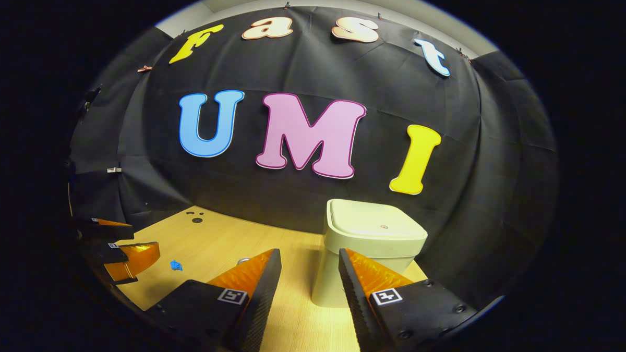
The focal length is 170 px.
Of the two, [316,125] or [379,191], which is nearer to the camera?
[316,125]

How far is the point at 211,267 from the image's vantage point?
0.378 m

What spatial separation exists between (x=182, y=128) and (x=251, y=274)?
72.7 cm

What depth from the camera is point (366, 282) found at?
8.3cm

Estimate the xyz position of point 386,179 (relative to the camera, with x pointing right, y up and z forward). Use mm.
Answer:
(277, -14, 589)

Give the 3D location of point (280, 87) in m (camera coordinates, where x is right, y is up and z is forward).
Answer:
(-0.111, 0.350, 0.502)

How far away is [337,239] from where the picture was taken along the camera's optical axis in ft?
0.785

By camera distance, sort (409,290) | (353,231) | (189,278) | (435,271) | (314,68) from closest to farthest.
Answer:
(409,290) → (353,231) → (189,278) → (314,68) → (435,271)

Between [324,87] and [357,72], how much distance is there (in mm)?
138

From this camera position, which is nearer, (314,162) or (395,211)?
(395,211)

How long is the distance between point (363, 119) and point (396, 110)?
136 mm

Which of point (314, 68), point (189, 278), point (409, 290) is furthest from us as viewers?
point (314, 68)

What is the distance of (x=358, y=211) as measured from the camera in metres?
0.348

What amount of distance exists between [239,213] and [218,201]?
0.122 m

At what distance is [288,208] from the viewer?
0.679 m

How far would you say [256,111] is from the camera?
530 millimetres

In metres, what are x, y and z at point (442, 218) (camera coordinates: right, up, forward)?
(0.639, -0.229, 0.621)

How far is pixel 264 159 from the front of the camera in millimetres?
584

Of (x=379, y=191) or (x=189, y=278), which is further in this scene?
(x=379, y=191)

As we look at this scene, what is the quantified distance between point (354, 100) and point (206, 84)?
58.8 centimetres

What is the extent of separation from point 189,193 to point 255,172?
1.475 feet

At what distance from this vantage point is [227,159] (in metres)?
0.593

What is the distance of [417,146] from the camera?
537mm
